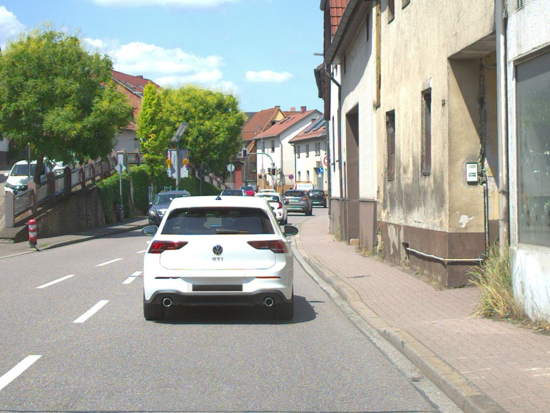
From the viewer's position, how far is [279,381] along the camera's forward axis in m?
9.98

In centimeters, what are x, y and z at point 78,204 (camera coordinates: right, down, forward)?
(-734, -8, 4672)

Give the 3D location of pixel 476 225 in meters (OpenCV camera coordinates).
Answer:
(2.65, 0.26, 16.65)

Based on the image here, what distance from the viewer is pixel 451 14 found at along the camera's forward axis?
1707 cm

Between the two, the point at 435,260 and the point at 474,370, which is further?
the point at 435,260

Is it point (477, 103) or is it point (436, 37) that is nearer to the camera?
point (477, 103)

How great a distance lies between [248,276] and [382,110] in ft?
40.4

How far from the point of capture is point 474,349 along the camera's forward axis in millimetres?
10877

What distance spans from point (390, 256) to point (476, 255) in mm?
7465

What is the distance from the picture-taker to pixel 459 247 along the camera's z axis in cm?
1668

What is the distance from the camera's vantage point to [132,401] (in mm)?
8913

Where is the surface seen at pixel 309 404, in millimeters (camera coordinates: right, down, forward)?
(241, 1387, 8904)

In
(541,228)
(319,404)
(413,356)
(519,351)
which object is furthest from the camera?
(541,228)

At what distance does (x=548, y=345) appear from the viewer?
1072 cm

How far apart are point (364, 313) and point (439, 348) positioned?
459 cm

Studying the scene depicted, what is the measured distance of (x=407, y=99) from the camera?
21.5 m

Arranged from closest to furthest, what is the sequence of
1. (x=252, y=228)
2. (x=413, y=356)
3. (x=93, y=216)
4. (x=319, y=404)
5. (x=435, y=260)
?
1. (x=319, y=404)
2. (x=413, y=356)
3. (x=252, y=228)
4. (x=435, y=260)
5. (x=93, y=216)

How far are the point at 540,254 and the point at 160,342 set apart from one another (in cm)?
379

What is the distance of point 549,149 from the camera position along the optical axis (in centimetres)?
1267

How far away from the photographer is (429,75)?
19.0 metres

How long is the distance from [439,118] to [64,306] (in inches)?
246

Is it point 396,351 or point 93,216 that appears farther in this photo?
point 93,216

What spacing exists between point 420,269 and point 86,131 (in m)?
24.9
